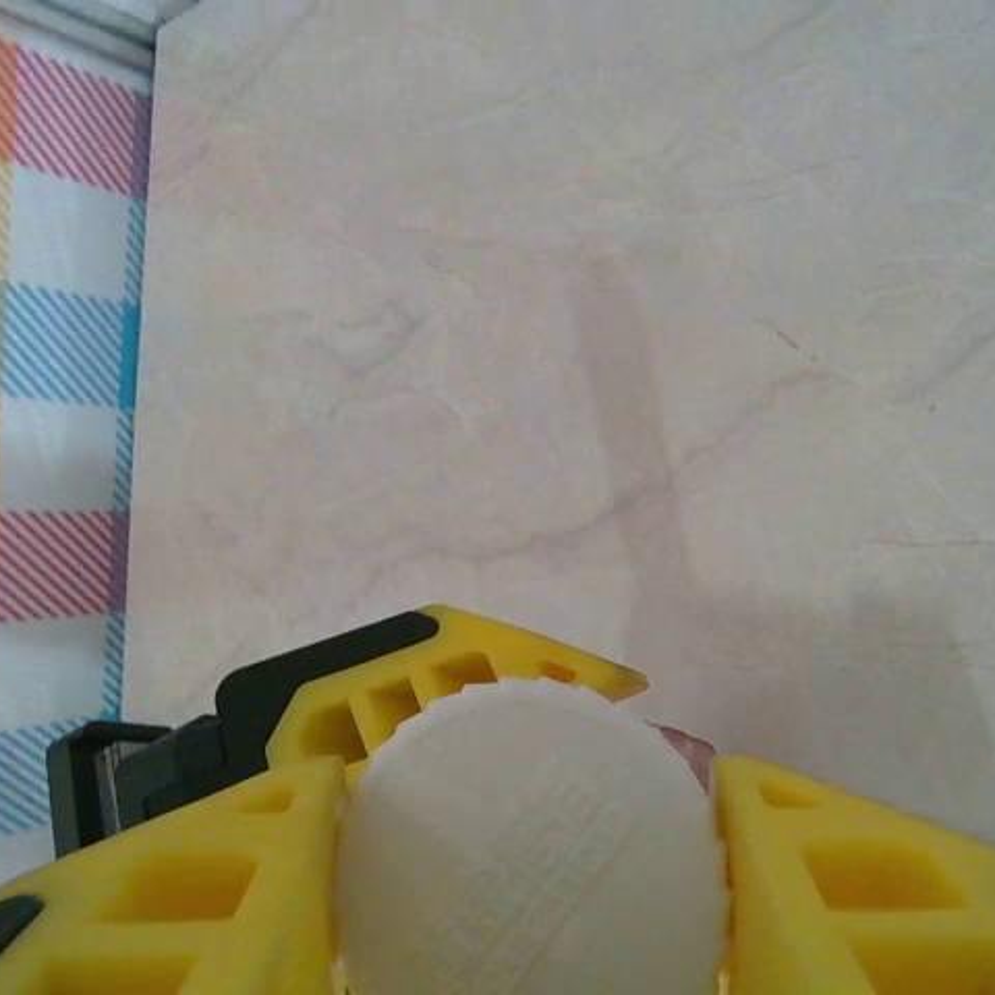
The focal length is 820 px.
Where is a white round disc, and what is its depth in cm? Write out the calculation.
Location: (529, 850)
Edge pixels: (340, 837), (716, 837)
Span in pixels = 716 - 340 = 376 px
Real span: about 3.5 cm
Depth = focal length * real span / span in pixels = 820 * 3.5 / 376 = 7.6 cm
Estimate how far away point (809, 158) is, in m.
0.276
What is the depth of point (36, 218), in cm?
62.2
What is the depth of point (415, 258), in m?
0.410
